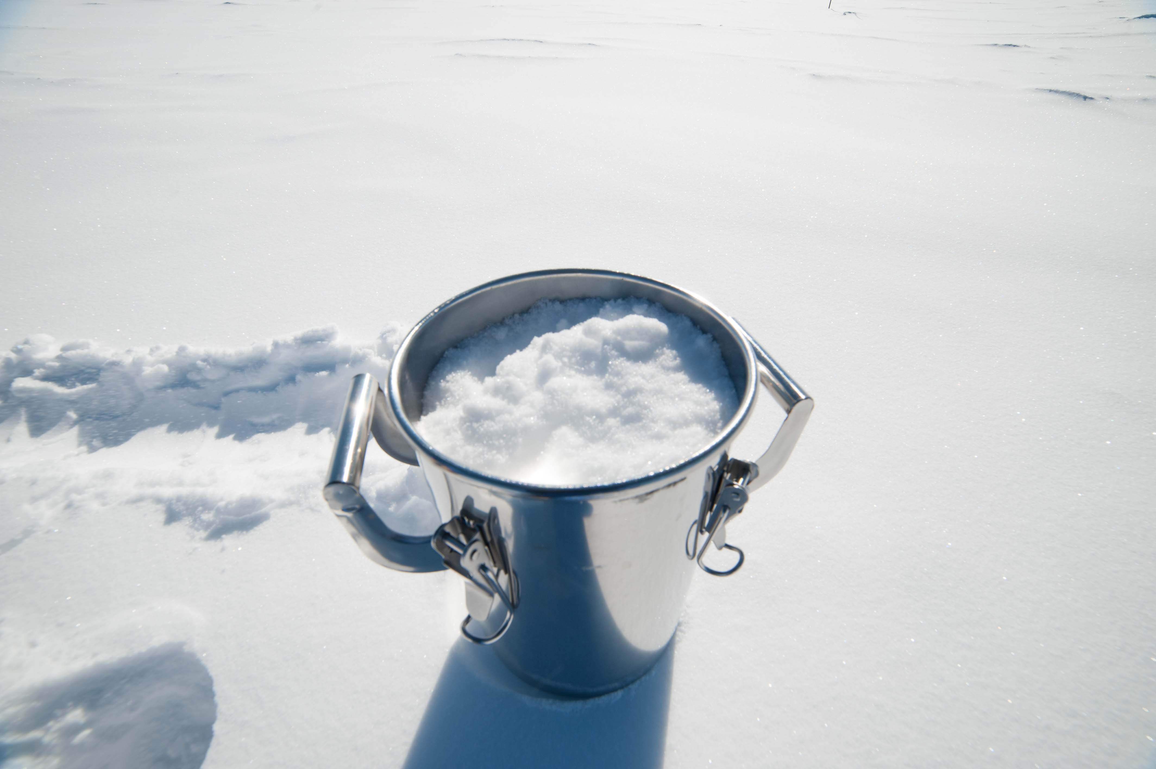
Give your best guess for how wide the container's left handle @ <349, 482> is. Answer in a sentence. I'd put it at 6.9 centimeters.
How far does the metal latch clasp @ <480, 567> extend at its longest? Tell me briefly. around 9.4 centimeters
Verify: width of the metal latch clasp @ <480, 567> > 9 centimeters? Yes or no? no
